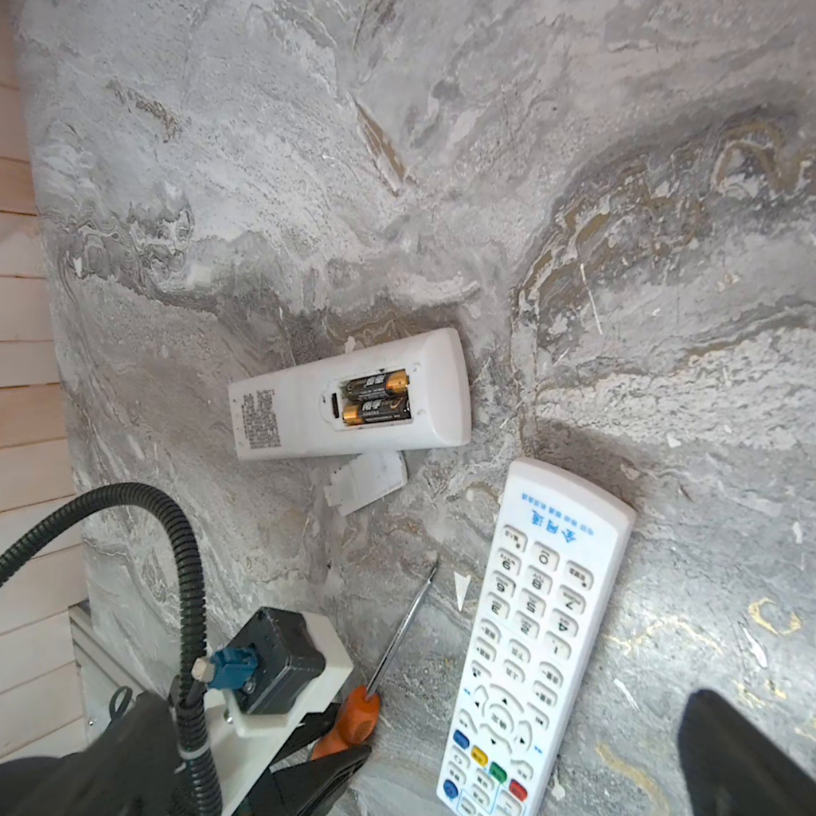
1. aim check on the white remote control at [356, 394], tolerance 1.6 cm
No
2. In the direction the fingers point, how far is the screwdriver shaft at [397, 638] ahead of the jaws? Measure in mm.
154 mm forward.
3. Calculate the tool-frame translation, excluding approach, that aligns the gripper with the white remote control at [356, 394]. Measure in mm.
Move 31 mm left and 21 mm down.
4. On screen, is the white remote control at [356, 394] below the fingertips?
No.
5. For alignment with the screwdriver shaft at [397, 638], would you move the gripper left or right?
Left, no doubt.
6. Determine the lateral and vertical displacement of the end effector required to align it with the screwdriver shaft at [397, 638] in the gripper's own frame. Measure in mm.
Shift 12 mm left and 149 mm down.
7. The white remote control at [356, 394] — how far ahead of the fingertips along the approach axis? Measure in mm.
Approximately 181 mm.
